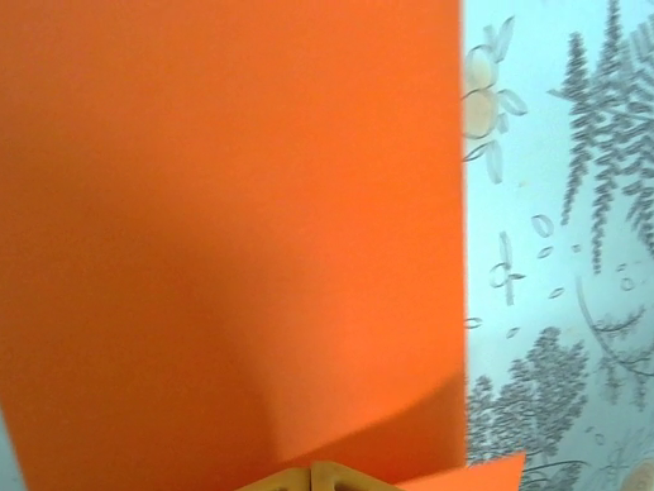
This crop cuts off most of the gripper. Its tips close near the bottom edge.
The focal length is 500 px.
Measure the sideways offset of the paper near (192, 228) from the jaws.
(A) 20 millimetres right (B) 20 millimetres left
(B)
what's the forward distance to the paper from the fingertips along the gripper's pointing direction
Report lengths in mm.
11 millimetres.
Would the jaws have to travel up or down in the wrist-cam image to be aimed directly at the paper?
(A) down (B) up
(B)
